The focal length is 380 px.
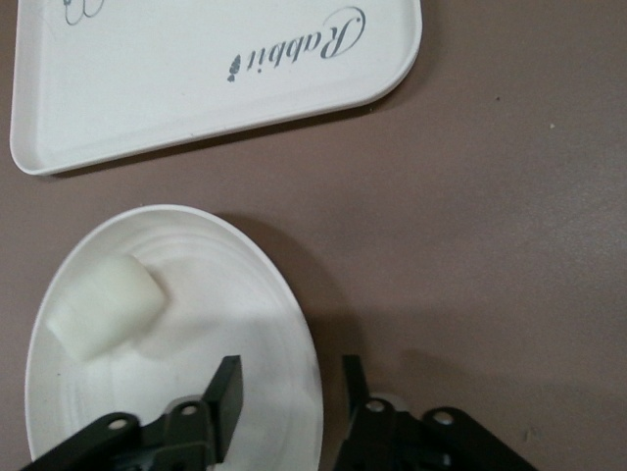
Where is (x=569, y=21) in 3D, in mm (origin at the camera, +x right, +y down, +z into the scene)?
(115, -98, 170)

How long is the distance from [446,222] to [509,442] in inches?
3.88

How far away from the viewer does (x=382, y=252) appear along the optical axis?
0.19m

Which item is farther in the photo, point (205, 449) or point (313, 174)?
point (313, 174)

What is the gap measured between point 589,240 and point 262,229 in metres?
0.16

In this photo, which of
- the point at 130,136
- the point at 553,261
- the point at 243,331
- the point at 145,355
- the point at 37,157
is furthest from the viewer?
the point at 37,157

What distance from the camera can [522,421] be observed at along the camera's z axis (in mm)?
160

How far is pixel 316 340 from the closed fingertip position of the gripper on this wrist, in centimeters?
3.5

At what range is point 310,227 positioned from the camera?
205mm

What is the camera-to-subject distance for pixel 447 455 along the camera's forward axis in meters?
0.10

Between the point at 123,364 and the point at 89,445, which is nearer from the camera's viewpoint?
the point at 89,445

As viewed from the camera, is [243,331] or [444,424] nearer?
[444,424]

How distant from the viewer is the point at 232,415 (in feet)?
0.46

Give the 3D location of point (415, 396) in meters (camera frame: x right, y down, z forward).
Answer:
(0.047, 0.075, 0.176)

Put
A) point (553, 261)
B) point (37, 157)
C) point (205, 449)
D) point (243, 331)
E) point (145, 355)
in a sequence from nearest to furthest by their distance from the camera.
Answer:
point (205, 449), point (553, 261), point (243, 331), point (145, 355), point (37, 157)

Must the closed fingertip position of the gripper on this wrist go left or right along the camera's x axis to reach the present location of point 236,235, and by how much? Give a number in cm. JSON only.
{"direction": "left", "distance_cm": 2.9}

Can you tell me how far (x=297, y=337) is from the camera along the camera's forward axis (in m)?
0.18

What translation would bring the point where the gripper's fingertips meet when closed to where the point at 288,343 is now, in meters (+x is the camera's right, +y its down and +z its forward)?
(-0.002, -0.008, 0.020)

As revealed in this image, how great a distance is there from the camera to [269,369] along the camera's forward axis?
18.9cm

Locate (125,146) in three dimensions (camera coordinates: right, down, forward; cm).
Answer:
(-12.8, -6.1, 25.5)

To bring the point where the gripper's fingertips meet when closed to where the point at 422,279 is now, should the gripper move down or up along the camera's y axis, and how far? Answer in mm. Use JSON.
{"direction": "up", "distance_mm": 40}

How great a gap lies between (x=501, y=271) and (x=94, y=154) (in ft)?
0.88

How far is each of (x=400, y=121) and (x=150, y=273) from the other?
0.17 m

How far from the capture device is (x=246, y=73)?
0.739 ft

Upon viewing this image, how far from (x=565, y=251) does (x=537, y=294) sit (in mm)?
22

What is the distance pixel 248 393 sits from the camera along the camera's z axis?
195 millimetres

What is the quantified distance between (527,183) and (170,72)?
22.2cm
